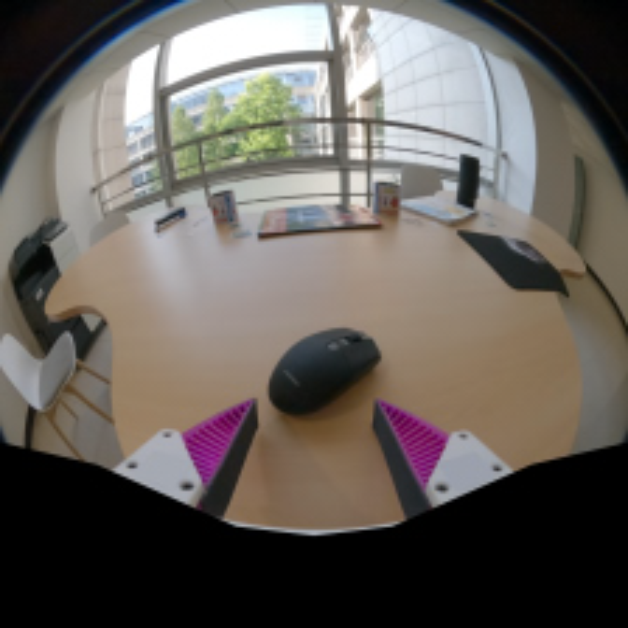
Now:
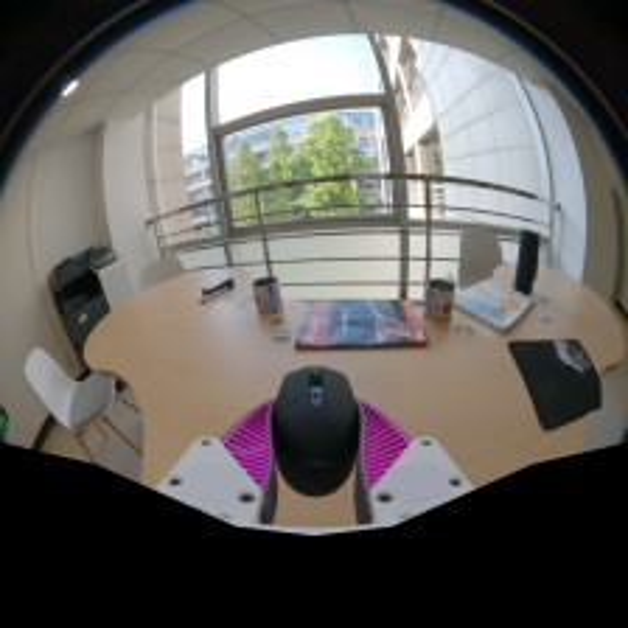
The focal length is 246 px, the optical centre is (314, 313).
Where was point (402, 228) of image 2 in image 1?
[342, 166]
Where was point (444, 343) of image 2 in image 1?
[396, 227]
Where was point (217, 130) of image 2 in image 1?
[163, 91]
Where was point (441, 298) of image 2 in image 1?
[389, 192]
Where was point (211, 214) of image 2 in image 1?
[151, 172]
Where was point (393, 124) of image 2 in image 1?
[338, 77]
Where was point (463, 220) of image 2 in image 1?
[405, 160]
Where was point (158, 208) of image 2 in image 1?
[100, 176]
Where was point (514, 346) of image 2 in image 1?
[463, 234]
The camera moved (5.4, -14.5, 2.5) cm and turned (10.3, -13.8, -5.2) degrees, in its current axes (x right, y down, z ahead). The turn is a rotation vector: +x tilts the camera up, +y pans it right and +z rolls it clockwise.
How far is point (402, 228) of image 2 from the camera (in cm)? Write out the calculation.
In image 1: (342, 166)
Lens distortion: too large to triangulate
Depth ~ 170.2 cm
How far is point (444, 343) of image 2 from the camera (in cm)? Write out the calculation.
In image 1: (396, 227)
Lens distortion: too large to triangulate
Depth ~ 45.6 cm
